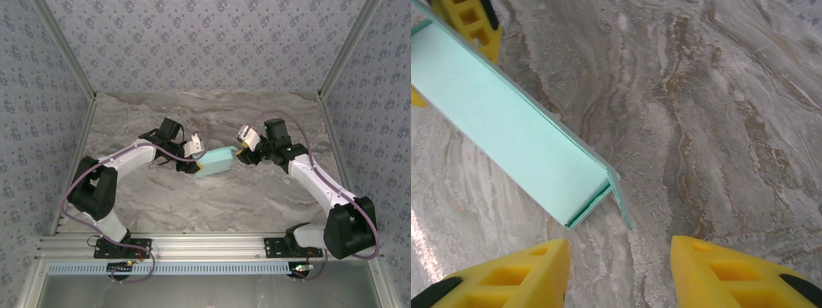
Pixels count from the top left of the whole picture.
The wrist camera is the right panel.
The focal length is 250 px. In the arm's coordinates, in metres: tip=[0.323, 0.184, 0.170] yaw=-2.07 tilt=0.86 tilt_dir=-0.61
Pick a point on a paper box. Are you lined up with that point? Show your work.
Paper box: pixel (508, 122)
Where the gripper would land, going straight down: (599, 258)
Gap right in the image ≈ -0.057 m
Gap up in the image ≈ 0.066 m
Image right, in the arm's axes = (cos(yaw), sin(yaw)) = (cos(-2.07), sin(-2.07)) = (-0.479, -0.878)
Image up, in the arm's axes = (-sin(yaw), cos(yaw)) = (0.878, -0.479)
Move = gap right × image right + gap up × image up = -0.057 × (-0.479, -0.878) + 0.066 × (0.878, -0.479) = (0.085, 0.018) m
Target = tip + move = (0.323, 0.184) + (0.085, 0.018) = (0.408, 0.202) m
Distance to move = √(0.085² + 0.018²) = 0.087 m
Lined up (within 0.02 m)? 0.087 ≥ 0.02, so no
